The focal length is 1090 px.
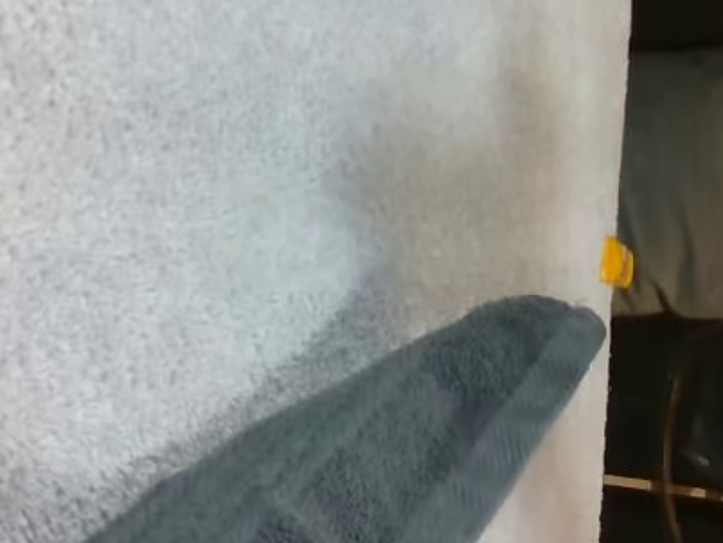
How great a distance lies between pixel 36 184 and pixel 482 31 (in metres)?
0.261

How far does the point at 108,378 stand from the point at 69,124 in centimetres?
5.4

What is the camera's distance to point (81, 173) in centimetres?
22.6

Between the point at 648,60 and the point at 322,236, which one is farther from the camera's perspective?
the point at 648,60

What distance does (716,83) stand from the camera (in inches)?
44.17

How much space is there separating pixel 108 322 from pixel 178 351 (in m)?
0.028

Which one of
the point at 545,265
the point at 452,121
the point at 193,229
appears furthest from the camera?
the point at 545,265

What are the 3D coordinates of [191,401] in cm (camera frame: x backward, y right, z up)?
(-26.8, -4.0, -3.1)

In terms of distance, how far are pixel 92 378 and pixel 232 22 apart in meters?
0.093

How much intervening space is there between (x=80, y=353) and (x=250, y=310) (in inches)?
2.63

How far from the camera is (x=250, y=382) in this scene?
0.961 ft

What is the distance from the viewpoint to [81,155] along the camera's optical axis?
22.5 cm

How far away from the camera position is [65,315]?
22.5cm

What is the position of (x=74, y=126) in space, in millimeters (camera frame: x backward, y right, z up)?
(-222, -56, 28)

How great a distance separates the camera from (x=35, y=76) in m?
0.211

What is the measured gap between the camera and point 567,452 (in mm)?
631

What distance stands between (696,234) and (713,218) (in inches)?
0.93

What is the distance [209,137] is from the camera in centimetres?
26.5

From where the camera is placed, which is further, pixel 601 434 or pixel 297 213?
pixel 601 434

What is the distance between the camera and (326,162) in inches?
12.66

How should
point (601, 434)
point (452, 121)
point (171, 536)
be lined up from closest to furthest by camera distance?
1. point (171, 536)
2. point (452, 121)
3. point (601, 434)

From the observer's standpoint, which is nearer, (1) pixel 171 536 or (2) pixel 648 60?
(1) pixel 171 536

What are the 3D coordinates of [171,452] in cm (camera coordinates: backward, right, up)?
(-25.3, -4.2, -4.1)
